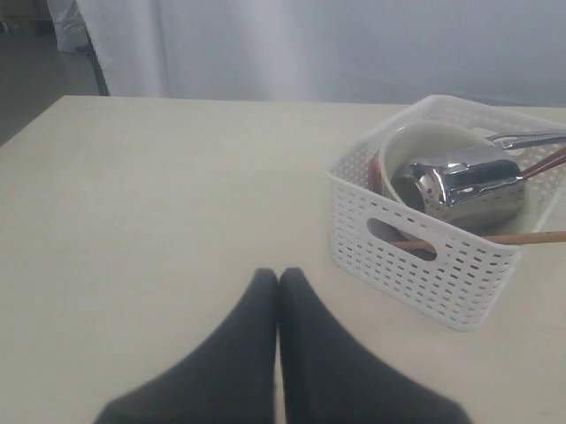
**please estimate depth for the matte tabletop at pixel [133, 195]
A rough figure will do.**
20in.

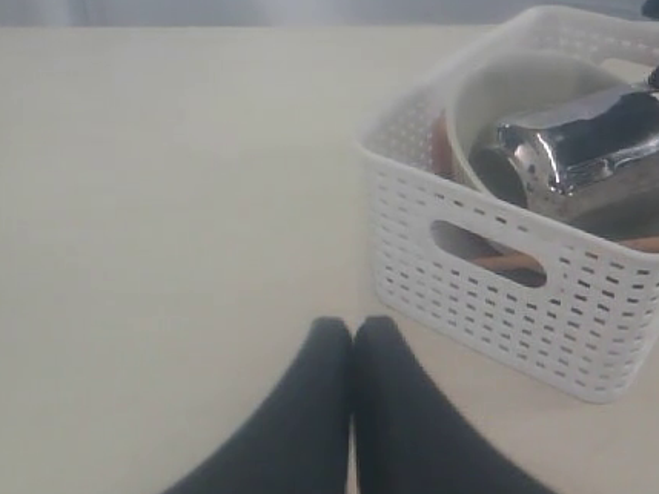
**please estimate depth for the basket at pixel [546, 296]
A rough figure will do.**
12in.

